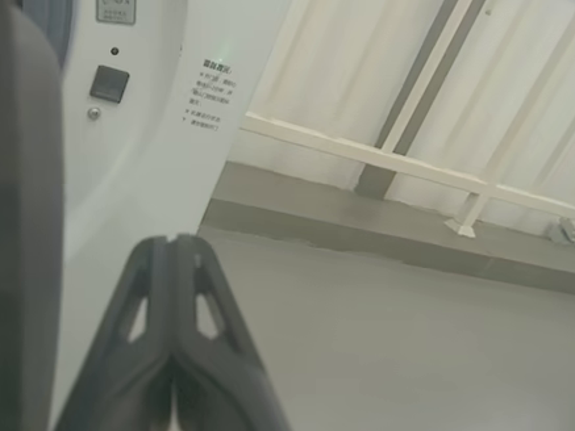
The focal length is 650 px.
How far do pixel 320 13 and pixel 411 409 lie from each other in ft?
2.944

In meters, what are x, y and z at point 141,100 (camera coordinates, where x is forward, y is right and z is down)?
(0.432, -0.099, -0.079)

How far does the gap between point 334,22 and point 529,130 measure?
747 millimetres

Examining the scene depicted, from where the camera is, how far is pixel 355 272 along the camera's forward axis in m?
1.593

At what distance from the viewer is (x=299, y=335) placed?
1217 millimetres

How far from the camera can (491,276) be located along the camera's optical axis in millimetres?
1954

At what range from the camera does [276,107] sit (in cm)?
160.0

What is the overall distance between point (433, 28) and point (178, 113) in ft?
4.560

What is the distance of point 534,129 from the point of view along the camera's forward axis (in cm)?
199.3

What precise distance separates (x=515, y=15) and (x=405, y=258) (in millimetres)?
705

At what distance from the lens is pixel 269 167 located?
1.775m

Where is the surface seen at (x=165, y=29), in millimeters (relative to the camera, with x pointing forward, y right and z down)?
(411, -79, -122)

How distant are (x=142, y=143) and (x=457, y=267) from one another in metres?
1.567

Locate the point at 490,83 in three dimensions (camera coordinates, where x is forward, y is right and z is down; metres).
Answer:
(1.854, 0.553, -0.365)

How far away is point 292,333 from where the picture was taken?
1217 mm

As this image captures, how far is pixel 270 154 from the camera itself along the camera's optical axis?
5.763 feet

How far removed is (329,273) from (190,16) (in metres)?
1.150

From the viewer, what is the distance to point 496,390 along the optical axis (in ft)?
4.468
